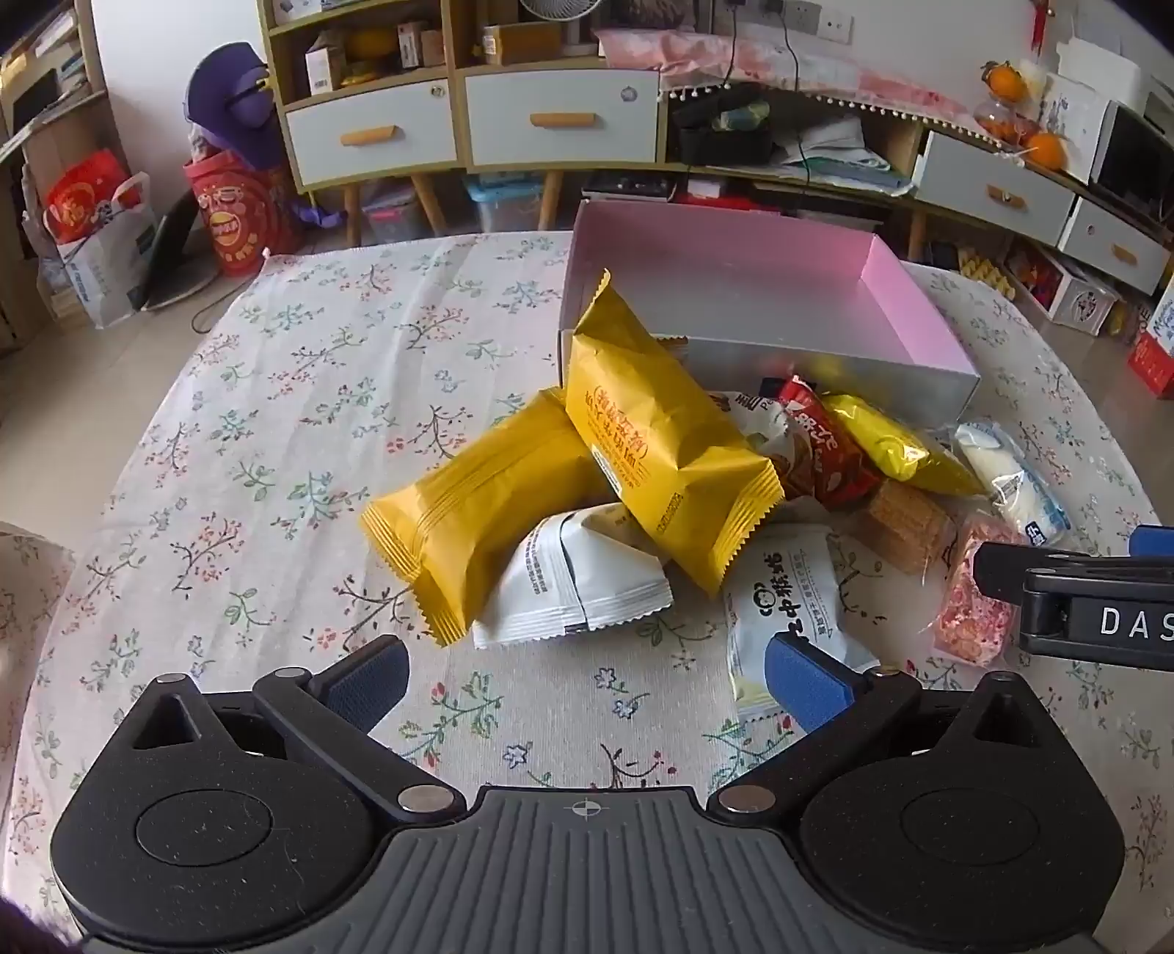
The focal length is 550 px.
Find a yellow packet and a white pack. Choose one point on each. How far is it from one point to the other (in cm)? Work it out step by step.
Yellow packet: pixel (674, 459), depth ≈ 17.4 cm
White pack: pixel (585, 571), depth ≈ 19.0 cm
Gap in the image plane ≈ 4.7 cm
Depth gap = 19.0 - 17.4 = 1.6 cm
Total distance = √(gap in the image plane² + depth gap²) = √(4.7² + 1.6²) = 5.0 cm
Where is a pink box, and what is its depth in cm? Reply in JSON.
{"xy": [764, 293], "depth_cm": 38.2}
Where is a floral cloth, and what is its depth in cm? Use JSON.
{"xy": [230, 564], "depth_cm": 24.6}
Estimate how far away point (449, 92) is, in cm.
79.7
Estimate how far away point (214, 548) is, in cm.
25.2
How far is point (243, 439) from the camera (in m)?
0.302
